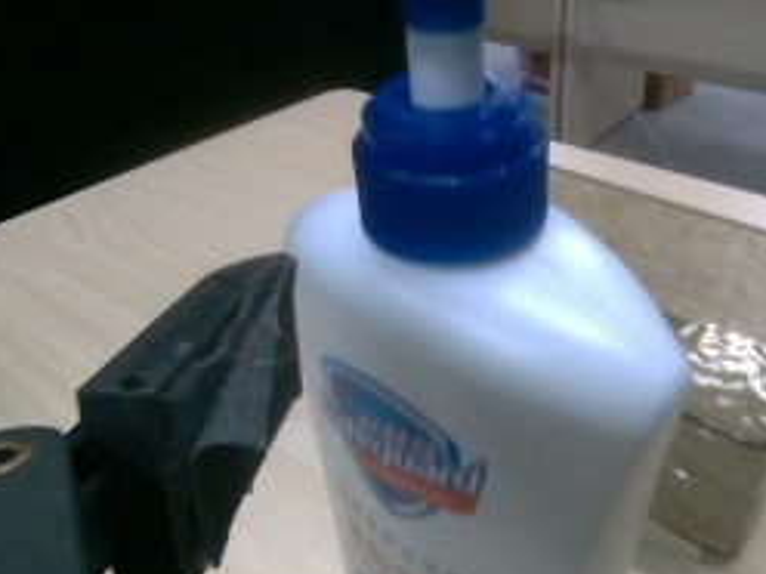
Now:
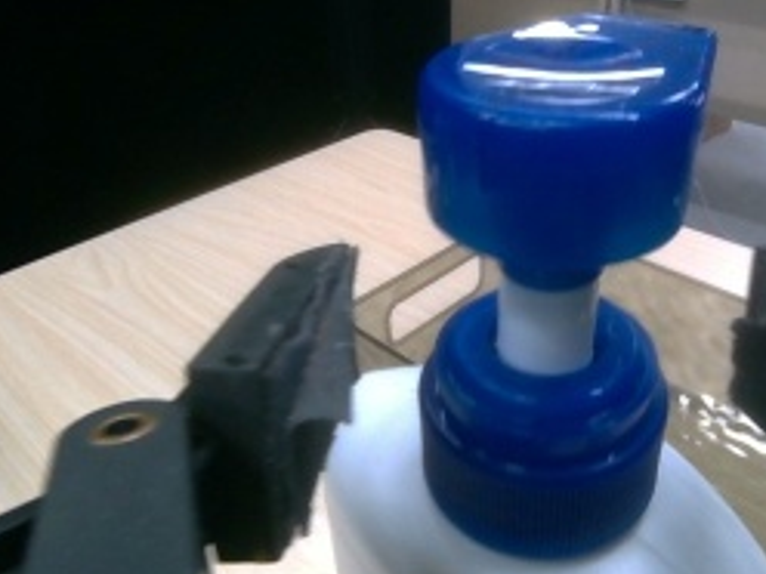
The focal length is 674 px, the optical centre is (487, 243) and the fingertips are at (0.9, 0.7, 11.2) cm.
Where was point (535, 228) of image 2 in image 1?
out of view
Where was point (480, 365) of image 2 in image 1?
[396, 105]
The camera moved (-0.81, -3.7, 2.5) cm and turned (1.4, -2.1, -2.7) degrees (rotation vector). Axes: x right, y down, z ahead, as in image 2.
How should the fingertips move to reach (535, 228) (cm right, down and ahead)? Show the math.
Same point in image 1: out of view, so can't triangulate
Estimated depth ~ 7.4 cm
Right of the camera = (x - centre x) * depth / focal length = (535 - 487) * 7.4 / 674 = 0.5 cm
Down from the camera = (y - centre y) * depth / focal length = (228 - 243) * 7.4 / 674 = -0.2 cm
Offset = (right, down, depth) - fingertips = (0.5, -0.2, 7.4) - (0.9, 0.7, 11.2) = (-0.4, -0.9, -3.8) cm
Would the fingertips close on that exact spot? no
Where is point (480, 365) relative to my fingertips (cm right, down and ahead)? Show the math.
Same point in image 1: (396, 105)
Lens distortion: small
Corrected for the turn = (396, 105) rotated by (-1.4, 2.1, 2.7) degrees = (428, 119)
Shift in y = 119 - 365 = -246 px
Pixels from centre = 119 - 243 = -124 px
Depth = (focal length * move down - pixels from centre * move ahead) / shift = (674 * (-3.7) - (-124) * 2.5) / (-246) = (-2493.8 - (-310)) / (-246) = -2183.8 / (-246) = 8.9 cm
Right of the camera = (x - centre x) * depth / focal length = (480 - 487) * 8.9 / 674 = -0.1 cm
Down from the camera = (y - centre y) * depth / focal length = (365 - 243) * 8.9 / 674 = 1.6 cm
Offset = (right, down, depth) - fingertips = (-0.1, 1.6, 8.9) - (0.9, 0.7, 11.2) = (-1.0, 0.9, -2.3) cm
Would the fingertips close on that exact spot? maybe
